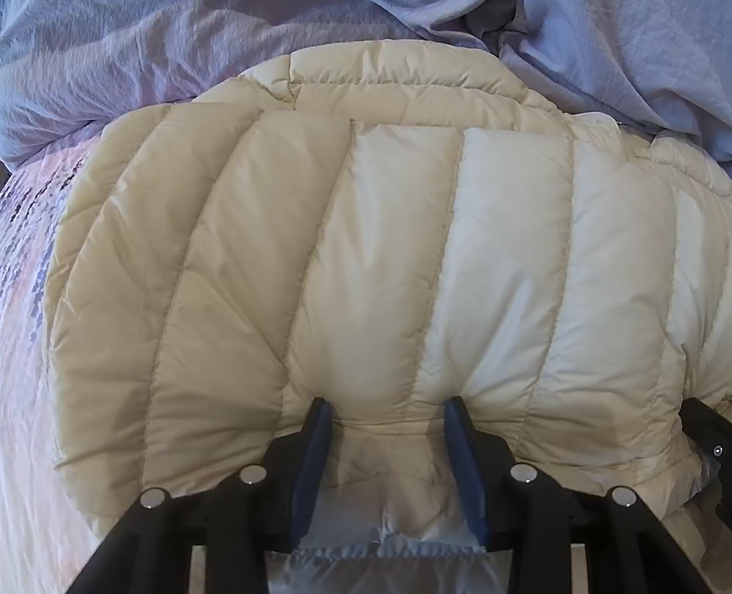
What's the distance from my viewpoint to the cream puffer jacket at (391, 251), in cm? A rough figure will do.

approximately 11 centimetres

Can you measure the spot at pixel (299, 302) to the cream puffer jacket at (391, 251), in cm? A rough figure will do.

approximately 3 centimetres

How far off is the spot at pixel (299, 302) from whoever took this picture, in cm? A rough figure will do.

approximately 11 centimetres

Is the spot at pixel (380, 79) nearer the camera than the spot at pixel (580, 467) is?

no

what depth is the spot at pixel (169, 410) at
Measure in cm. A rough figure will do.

approximately 10 centimetres

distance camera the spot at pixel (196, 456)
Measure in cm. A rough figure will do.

approximately 10 centimetres

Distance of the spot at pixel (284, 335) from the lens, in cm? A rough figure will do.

approximately 11 centimetres

